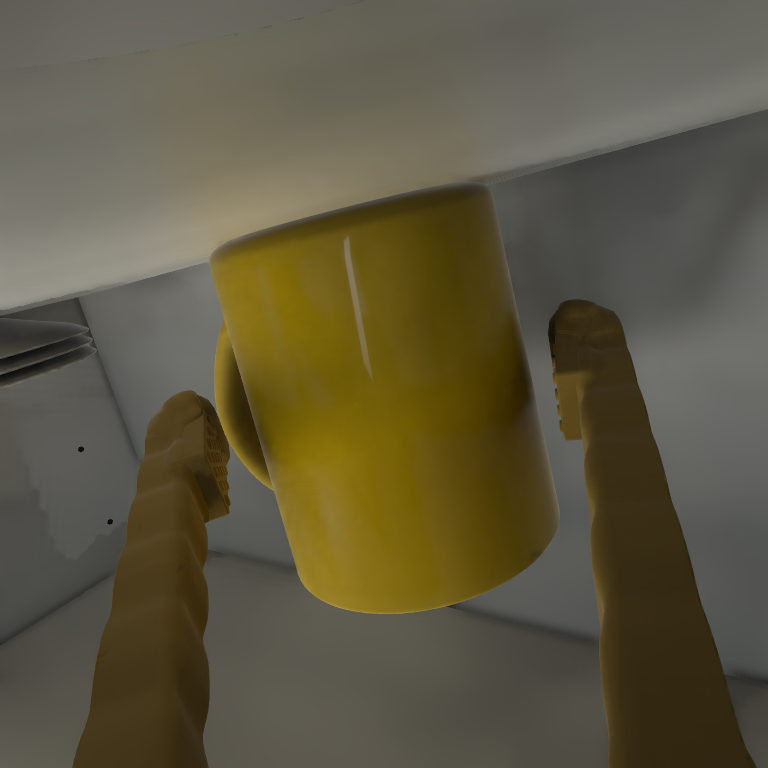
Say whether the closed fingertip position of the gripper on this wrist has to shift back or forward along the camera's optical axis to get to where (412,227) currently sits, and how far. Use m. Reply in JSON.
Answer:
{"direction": "back", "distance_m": 0.050}

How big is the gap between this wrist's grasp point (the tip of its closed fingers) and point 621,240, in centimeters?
10.9

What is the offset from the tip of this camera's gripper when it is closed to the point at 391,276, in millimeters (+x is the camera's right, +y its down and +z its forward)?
(2, -23, -50)

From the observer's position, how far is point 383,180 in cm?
8.2

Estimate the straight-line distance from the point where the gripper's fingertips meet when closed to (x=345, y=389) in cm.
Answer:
4.5

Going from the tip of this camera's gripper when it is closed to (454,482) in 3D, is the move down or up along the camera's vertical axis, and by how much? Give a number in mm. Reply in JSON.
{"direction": "down", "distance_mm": 23}

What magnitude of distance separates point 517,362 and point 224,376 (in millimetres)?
103

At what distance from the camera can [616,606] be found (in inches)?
2.85

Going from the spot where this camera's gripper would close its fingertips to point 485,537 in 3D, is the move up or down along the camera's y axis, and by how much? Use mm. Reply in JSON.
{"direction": "down", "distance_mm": 36}

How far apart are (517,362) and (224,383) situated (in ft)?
0.341

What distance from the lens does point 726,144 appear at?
7.32 inches

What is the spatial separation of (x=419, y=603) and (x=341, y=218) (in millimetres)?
91

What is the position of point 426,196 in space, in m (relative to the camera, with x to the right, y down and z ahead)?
(0.009, -0.040, 0.125)

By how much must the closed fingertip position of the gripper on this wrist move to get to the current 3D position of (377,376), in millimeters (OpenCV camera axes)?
(-1, -2, -46)

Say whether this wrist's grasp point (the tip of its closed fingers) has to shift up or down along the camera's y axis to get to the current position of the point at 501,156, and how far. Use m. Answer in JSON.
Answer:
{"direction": "up", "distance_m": 0.036}

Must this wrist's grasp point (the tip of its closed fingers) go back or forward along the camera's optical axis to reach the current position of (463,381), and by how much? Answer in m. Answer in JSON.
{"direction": "back", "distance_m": 0.041}

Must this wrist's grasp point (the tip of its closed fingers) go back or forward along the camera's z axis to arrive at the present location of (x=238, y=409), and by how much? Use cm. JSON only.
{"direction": "forward", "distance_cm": 3.5}

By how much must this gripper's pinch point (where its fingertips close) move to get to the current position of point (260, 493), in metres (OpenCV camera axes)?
(-0.085, 0.076, 0.233)

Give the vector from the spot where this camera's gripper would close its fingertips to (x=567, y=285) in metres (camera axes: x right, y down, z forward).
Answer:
(0.072, -0.039, 0.058)

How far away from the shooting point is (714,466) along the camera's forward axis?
0.730 feet
